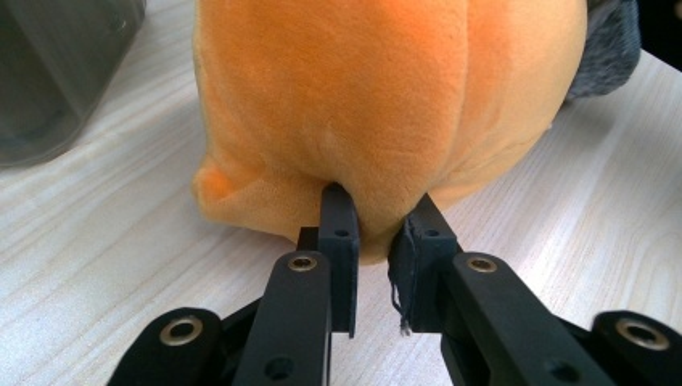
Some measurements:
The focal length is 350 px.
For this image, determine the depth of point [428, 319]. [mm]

About 81 mm.

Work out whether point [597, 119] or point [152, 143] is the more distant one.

Point [597, 119].

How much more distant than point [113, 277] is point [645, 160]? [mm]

About 88 mm.

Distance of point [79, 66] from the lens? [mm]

About 142 mm.

